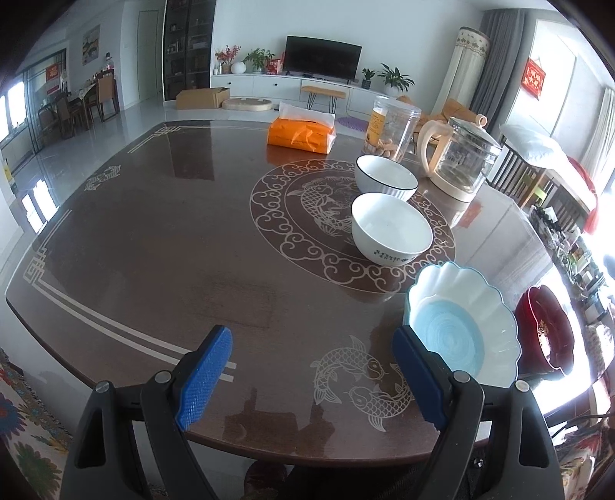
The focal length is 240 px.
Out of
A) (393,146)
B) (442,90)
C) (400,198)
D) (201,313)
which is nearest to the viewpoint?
(201,313)

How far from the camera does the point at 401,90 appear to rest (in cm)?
207.7

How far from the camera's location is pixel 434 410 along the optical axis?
0.062 meters

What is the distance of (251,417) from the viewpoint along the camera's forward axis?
0.173 metres

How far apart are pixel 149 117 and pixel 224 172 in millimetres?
3078

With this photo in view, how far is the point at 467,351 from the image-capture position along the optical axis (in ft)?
0.751

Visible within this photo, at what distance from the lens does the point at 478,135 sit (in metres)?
0.359

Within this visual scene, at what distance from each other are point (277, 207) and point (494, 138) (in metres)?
2.657

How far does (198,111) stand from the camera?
6.968 feet

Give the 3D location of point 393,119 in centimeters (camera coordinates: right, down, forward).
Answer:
(18.7, -32.8, 43.8)

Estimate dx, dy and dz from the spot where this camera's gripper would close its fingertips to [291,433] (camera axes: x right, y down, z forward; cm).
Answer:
(-1.7, 11.4, 3.9)

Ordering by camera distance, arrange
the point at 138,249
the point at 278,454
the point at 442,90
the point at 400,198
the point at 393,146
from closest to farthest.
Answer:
1. the point at 278,454
2. the point at 138,249
3. the point at 400,198
4. the point at 393,146
5. the point at 442,90

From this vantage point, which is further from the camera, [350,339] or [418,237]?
[418,237]

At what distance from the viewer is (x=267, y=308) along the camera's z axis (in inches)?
9.64

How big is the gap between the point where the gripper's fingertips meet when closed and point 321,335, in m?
0.112

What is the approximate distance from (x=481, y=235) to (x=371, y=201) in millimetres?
298

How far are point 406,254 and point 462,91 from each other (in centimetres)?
284.3

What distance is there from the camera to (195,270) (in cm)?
25.8

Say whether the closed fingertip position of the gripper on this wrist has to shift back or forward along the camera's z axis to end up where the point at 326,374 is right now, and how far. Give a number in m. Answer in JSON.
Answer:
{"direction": "forward", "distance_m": 0.080}

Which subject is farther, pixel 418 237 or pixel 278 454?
pixel 418 237

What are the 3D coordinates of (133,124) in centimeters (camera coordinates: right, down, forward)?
(-224.9, -177.4, 195.7)

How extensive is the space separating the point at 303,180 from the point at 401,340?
1.196 ft

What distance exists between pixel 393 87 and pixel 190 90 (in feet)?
7.928

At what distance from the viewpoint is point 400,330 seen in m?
0.105

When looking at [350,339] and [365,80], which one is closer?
[350,339]

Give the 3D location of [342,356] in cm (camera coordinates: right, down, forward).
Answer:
(3.2, 9.2, 22.4)

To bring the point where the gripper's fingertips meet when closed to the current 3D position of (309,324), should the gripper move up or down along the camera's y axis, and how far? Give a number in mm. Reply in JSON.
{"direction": "down", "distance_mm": 27}
